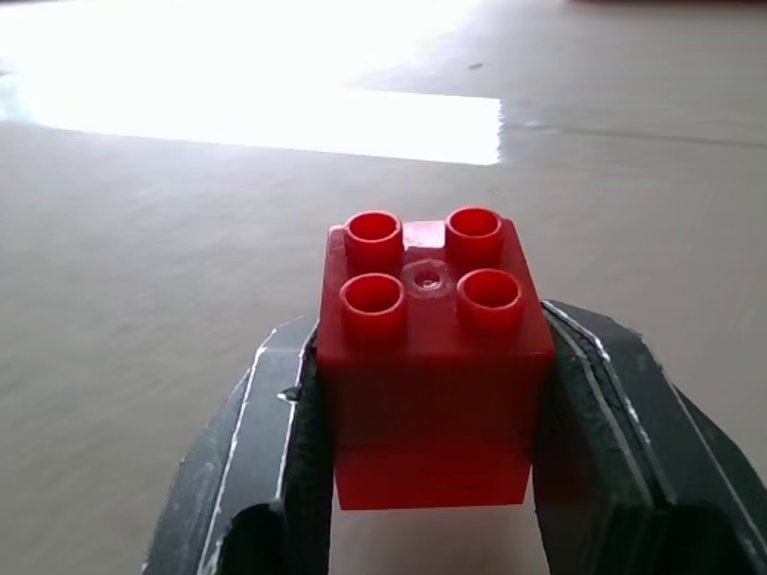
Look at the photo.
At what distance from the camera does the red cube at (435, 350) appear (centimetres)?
7
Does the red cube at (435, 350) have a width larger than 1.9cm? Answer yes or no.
Yes.
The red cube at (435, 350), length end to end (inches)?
2
